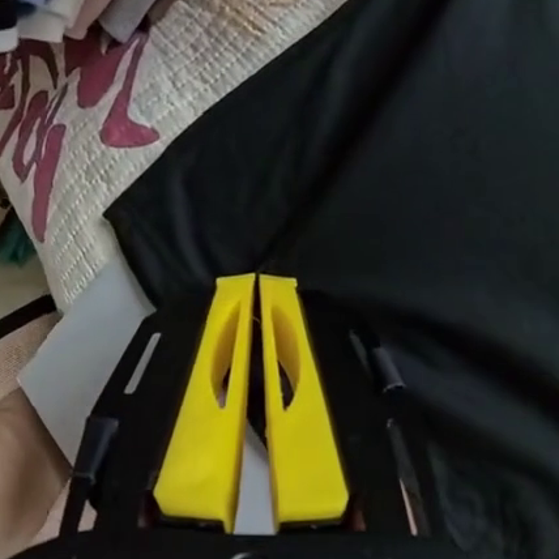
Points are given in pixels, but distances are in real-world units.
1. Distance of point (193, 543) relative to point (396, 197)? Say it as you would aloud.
Twenty centimetres
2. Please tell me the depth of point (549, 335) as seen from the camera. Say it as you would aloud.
Eighteen centimetres
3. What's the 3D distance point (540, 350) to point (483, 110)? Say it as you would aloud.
Fifteen centimetres
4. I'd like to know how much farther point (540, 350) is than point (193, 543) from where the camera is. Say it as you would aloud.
Fourteen centimetres
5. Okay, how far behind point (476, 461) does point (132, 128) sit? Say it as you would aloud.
Eight centimetres
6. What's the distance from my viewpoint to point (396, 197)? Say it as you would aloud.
Twenty-one centimetres
